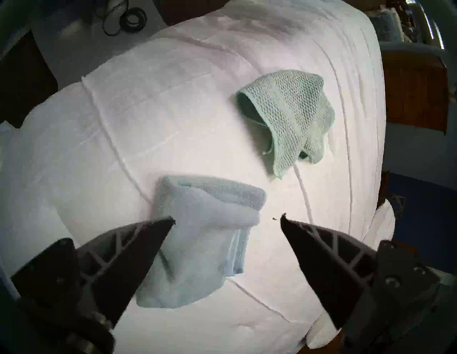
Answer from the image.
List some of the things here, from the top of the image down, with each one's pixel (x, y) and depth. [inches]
black coiled cable: [126, 25]; 23.6 in
green cloth: [294, 105]; 9.8 in
light blue cloth: [214, 218]; 7.1 in

